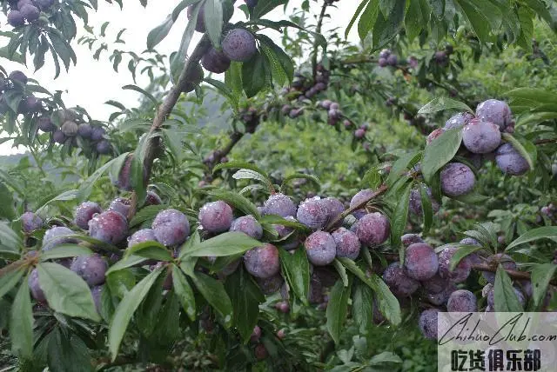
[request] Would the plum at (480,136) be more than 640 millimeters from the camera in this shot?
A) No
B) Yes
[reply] B)
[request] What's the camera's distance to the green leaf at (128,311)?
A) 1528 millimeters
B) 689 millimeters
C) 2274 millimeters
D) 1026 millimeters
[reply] B)
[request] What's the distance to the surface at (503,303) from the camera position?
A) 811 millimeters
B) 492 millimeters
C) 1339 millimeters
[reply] A)
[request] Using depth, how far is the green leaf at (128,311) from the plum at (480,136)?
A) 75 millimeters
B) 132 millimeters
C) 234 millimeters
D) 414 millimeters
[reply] D)
